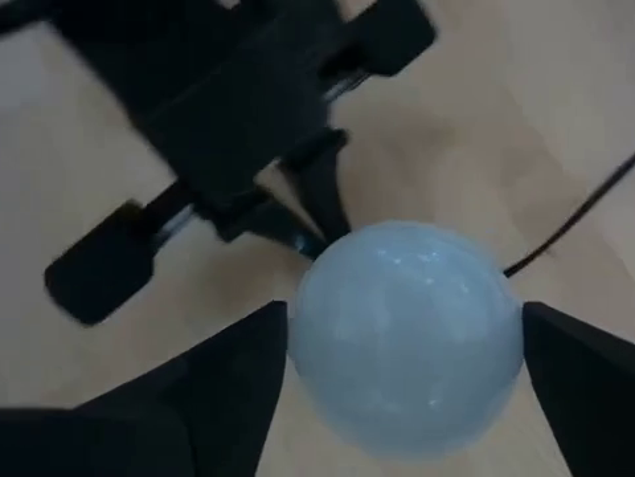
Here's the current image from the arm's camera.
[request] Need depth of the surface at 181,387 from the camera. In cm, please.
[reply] 6.5 centimeters
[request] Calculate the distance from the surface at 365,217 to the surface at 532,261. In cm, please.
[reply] 9.8 centimeters
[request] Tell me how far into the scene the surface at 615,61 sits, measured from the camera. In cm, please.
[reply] 24.3 centimeters
